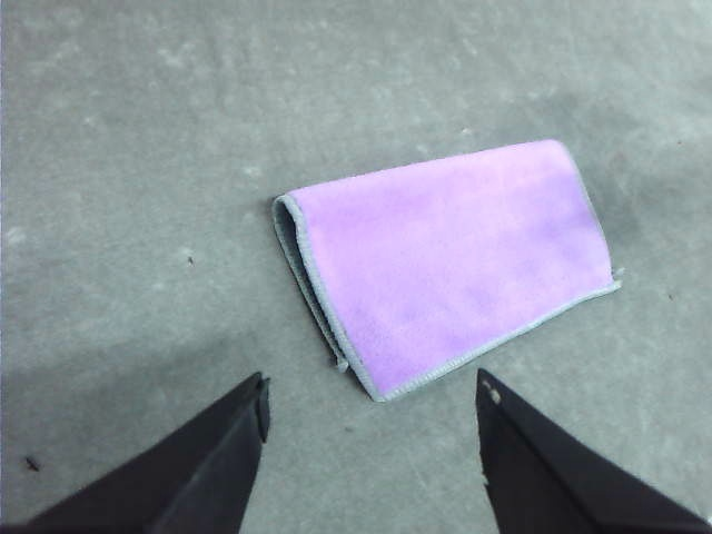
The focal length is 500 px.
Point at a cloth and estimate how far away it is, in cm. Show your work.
Pixel: (428, 261)
Endpoints: (410, 165), (491, 347)
Apparent span = sqrt((491 - 410)**2 + (347 - 165)**2) = 199 px
Physical span ~ 12.7 cm
Depth = focal length * physical span / apparent span = 500 * 12.7 / 199 = 31.9 cm
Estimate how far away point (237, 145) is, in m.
0.32
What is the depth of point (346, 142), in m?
0.35
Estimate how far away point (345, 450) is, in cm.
26.1
